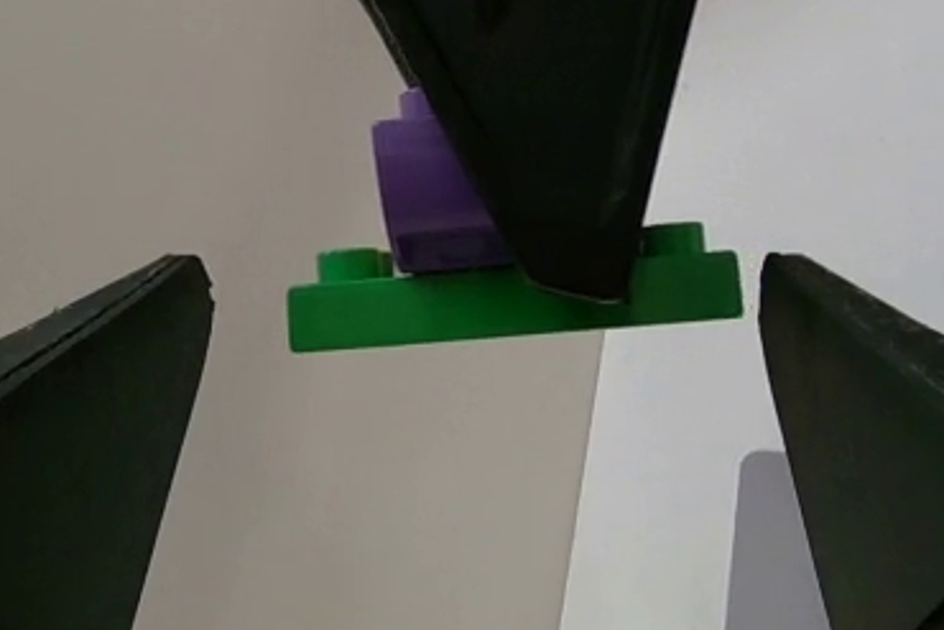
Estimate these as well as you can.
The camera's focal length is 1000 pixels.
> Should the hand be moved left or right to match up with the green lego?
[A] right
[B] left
[B] left
